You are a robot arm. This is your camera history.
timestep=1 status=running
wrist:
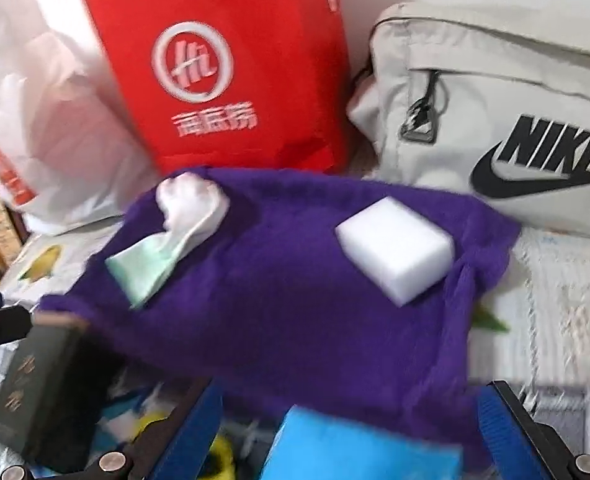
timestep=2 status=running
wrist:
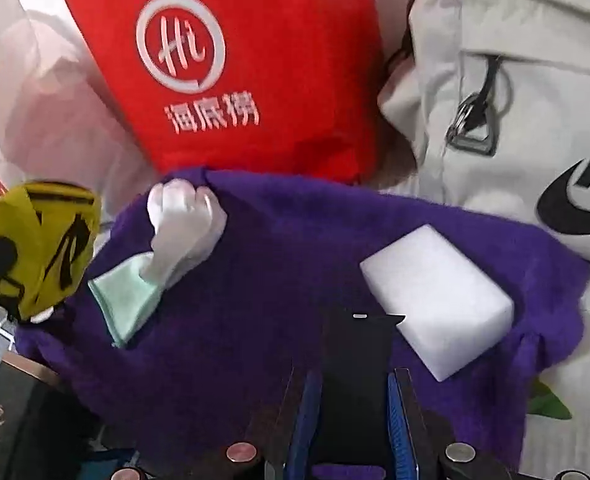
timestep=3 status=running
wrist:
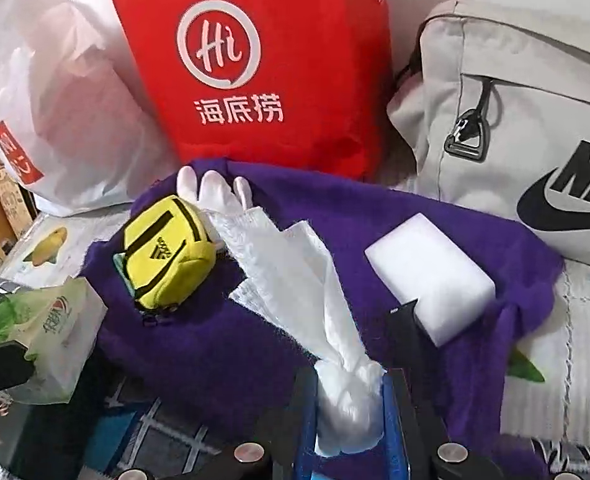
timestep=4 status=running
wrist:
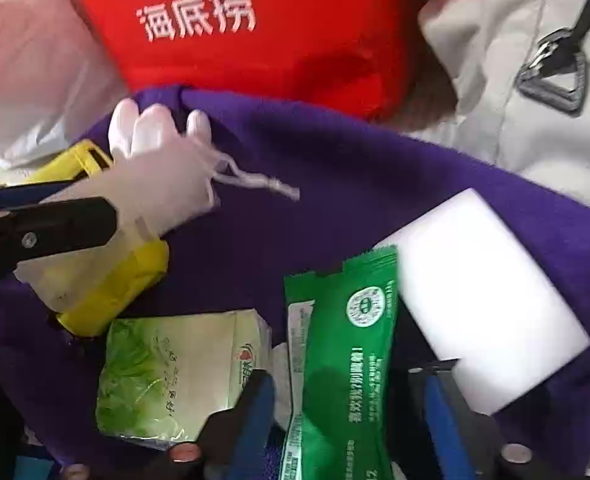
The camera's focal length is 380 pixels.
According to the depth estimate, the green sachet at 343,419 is 122 mm from the camera.
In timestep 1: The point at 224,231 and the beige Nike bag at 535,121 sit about 294 mm from each other.
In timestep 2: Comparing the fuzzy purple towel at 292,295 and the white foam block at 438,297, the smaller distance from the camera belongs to the white foam block.
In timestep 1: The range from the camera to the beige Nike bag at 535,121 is 241 mm.
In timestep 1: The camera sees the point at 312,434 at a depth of 162 mm.
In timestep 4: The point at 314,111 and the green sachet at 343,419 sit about 156 mm from each other.
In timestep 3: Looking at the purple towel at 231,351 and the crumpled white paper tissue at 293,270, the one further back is the purple towel.
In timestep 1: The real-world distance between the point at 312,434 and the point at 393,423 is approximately 59 mm.
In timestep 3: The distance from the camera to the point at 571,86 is 197 mm.
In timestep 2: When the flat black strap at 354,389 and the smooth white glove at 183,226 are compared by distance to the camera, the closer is the flat black strap.
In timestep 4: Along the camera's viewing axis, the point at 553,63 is 125 mm out.
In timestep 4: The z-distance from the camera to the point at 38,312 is 198 mm.
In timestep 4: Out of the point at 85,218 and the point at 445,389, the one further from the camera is the point at 85,218.
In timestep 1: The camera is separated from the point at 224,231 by 371 mm.
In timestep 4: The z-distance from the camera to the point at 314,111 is 203 mm.
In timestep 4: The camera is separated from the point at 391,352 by 130 mm.
